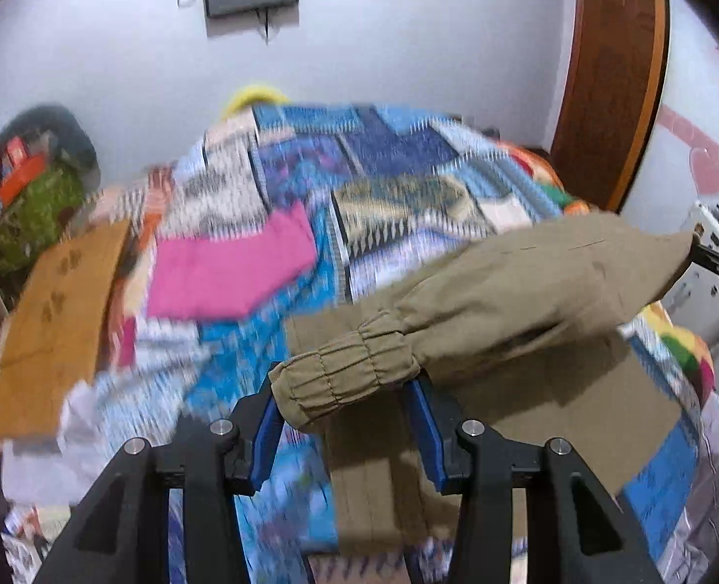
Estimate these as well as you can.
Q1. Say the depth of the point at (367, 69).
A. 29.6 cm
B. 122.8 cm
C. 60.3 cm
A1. B

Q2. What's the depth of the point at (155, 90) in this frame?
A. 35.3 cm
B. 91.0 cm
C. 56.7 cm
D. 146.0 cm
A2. B

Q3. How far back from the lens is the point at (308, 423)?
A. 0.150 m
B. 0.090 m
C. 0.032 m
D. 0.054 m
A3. B

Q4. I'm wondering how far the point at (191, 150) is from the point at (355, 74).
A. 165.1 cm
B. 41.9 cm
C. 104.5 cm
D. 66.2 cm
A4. C

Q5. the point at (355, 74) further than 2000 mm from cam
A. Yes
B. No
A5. B

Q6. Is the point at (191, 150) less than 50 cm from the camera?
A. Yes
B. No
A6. B

